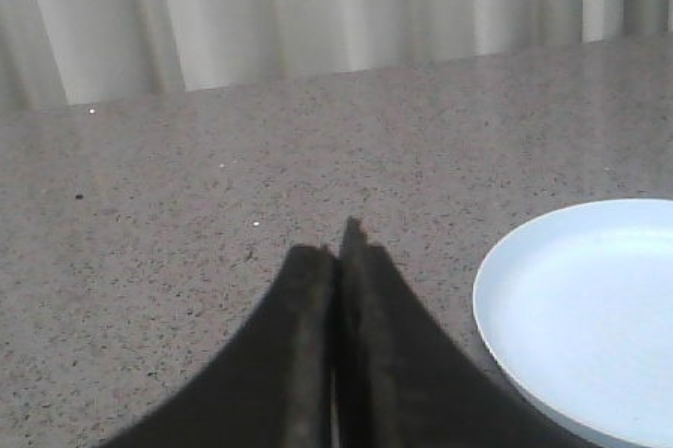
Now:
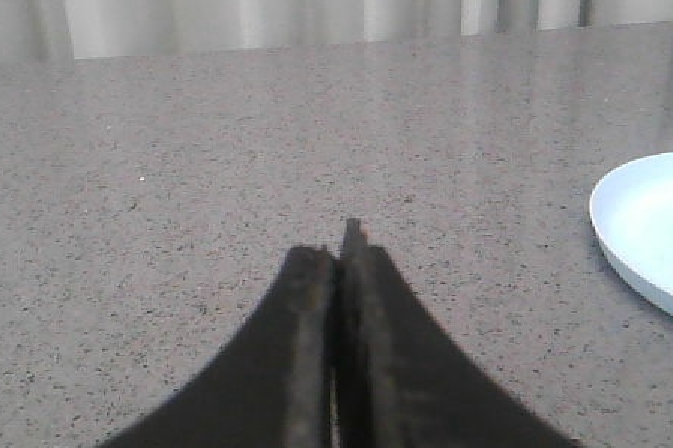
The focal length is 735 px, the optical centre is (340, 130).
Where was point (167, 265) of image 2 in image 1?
hidden
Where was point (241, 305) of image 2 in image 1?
hidden
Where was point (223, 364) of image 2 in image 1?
on the gripper
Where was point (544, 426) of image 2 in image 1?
on the gripper
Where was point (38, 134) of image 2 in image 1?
[155, 175]
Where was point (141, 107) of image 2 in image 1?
[253, 141]
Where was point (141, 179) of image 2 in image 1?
[256, 224]
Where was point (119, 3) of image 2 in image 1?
[226, 34]
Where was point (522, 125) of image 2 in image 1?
[660, 149]
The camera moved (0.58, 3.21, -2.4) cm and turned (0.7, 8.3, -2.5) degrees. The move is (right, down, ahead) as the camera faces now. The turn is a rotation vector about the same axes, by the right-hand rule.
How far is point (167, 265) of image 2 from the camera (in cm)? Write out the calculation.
Same point in image 1: hidden, so can't triangulate
Depth ~ 42.7 cm
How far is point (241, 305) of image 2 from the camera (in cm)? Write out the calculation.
Same point in image 1: hidden, so can't triangulate
Depth ~ 39.0 cm
